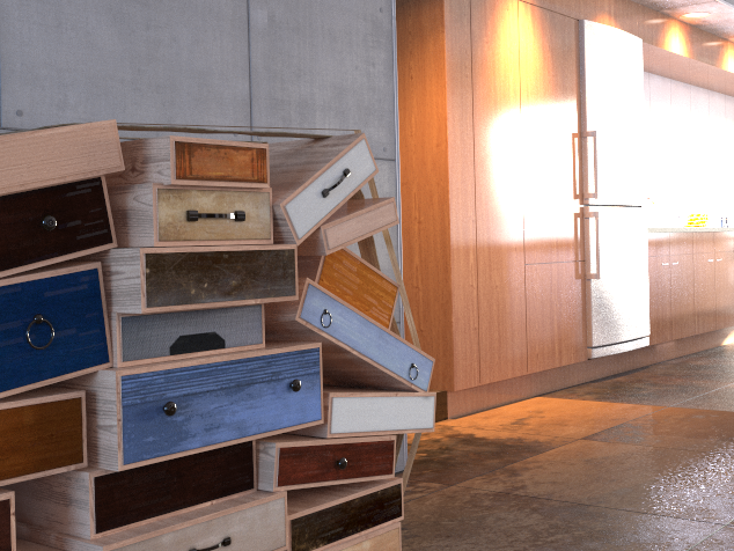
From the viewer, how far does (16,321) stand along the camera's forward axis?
87.3 inches

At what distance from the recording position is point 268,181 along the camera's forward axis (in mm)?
2669

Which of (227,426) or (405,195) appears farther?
(405,195)

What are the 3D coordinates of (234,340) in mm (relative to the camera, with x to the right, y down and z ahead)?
(-345, 170, 2692)

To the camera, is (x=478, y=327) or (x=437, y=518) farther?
(x=478, y=327)

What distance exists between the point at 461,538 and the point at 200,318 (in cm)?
130

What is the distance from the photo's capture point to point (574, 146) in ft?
22.1

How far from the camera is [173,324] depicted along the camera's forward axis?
2.53m

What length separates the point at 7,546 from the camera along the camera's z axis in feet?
7.22

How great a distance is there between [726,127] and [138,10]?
8527 millimetres

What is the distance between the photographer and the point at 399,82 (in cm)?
574

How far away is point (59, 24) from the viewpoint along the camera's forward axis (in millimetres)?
3089

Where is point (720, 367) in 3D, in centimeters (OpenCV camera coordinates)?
(260, 68, 749)

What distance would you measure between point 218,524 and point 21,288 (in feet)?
2.53

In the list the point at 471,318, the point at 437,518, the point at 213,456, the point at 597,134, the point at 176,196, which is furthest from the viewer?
the point at 597,134

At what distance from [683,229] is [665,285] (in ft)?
1.89

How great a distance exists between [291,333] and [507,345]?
10.7 feet

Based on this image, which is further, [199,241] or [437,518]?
[437,518]

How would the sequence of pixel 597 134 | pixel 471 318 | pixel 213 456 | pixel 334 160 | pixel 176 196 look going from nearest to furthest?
pixel 176 196
pixel 213 456
pixel 334 160
pixel 471 318
pixel 597 134

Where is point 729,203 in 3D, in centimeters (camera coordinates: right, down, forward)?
(394, -79, 1102)

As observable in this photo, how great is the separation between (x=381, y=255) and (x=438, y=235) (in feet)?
4.47

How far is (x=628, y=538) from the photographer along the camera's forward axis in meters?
3.30

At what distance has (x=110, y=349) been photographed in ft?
7.90
